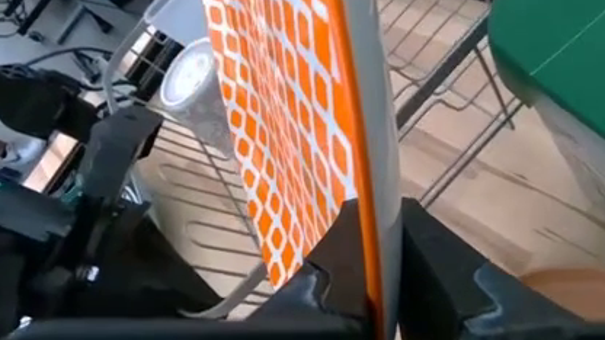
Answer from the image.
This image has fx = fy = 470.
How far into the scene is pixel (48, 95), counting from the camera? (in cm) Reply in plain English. It's roughly 62.0 cm from the lens.
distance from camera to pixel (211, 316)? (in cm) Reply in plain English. 27.9 cm.
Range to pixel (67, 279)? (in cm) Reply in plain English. Estimated at 23.4 cm.
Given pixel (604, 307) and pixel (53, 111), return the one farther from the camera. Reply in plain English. I think pixel (53, 111).
